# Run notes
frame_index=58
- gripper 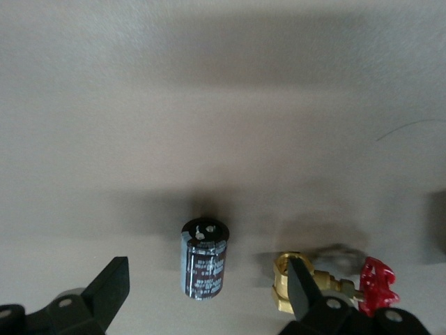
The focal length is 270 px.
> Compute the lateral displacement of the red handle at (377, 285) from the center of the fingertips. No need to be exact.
4 in right.
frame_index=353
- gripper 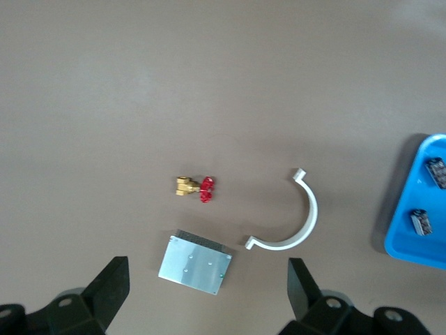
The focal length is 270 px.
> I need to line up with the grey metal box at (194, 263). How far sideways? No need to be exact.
2 in left.
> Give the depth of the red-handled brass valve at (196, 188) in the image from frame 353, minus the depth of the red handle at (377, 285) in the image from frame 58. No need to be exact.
15 in.
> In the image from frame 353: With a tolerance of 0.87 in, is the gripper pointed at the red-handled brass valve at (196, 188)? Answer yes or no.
No.
